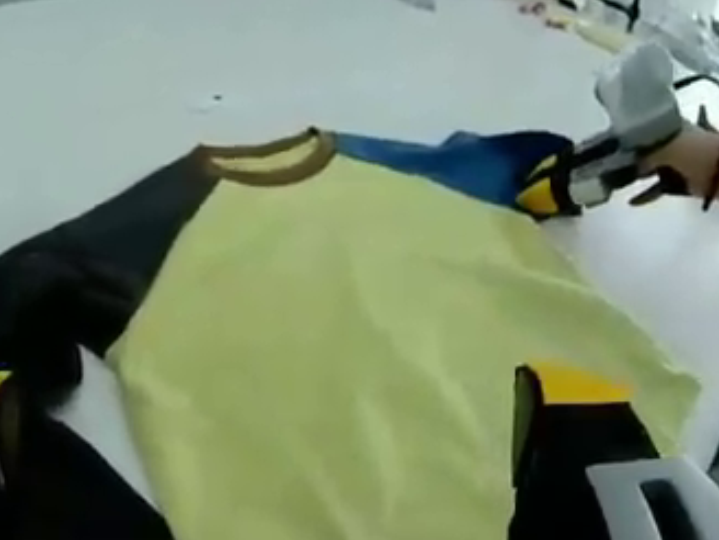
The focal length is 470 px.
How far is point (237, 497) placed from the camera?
0.677ft

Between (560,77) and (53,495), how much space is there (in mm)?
950

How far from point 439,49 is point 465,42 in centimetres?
10.9

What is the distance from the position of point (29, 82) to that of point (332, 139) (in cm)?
38.3

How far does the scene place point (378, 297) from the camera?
320mm

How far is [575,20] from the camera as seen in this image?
1.305m

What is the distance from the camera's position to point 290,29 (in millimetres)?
687

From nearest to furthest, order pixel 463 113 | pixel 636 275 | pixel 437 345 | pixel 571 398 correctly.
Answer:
pixel 571 398, pixel 437 345, pixel 636 275, pixel 463 113

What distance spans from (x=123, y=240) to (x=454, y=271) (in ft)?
0.803

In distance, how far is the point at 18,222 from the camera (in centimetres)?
28.4

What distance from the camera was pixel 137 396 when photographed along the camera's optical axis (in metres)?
0.226

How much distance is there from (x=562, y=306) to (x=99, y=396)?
327mm

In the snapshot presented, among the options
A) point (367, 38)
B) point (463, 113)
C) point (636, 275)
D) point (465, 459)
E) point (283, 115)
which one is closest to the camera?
point (465, 459)

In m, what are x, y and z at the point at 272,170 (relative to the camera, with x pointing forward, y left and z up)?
(0.391, 0.074, 0.086)

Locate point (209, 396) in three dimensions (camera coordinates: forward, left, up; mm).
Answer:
(240, 78, -71)

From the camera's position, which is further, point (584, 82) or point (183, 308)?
point (584, 82)

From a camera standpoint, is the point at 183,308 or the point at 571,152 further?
the point at 571,152

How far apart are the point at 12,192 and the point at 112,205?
0.097 meters

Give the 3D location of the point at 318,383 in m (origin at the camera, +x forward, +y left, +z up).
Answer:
(0.264, 0.021, -0.065)

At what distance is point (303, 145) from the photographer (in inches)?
16.75

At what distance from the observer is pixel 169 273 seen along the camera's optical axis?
0.289m

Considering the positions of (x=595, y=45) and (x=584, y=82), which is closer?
(x=584, y=82)

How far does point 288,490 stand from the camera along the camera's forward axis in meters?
0.216
